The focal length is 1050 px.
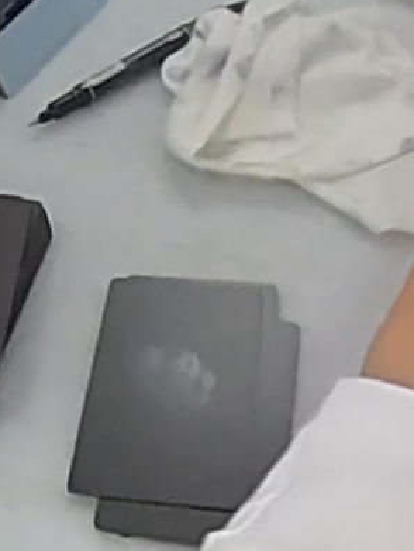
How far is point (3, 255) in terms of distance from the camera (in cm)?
36.2

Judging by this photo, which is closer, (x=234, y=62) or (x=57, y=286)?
(x=57, y=286)

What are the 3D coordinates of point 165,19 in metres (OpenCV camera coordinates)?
(-0.019, -0.116, 0.470)

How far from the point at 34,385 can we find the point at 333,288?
108 mm

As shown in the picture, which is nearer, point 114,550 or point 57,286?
point 114,550

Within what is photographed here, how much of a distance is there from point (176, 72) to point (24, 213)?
107 mm

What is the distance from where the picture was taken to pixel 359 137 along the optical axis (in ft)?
1.381

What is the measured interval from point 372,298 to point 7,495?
0.140m

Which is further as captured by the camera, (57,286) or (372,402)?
(57,286)

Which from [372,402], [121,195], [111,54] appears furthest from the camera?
[111,54]

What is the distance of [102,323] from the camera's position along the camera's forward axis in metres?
0.361

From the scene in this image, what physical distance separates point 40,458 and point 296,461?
85mm

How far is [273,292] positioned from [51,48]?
16.7cm

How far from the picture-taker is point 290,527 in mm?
269

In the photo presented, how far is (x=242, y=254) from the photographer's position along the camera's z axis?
380 millimetres

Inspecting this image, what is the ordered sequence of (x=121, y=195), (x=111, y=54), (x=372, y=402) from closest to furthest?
1. (x=372, y=402)
2. (x=121, y=195)
3. (x=111, y=54)

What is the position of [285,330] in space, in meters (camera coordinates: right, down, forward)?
(0.026, 0.018, 0.358)

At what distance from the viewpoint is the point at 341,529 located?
260mm

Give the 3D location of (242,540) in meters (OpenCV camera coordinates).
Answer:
(0.009, 0.068, 0.275)

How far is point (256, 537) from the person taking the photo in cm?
27.3

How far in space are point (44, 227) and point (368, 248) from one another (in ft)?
0.382

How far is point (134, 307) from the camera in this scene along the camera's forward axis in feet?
1.199

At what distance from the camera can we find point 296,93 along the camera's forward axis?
42.4 centimetres
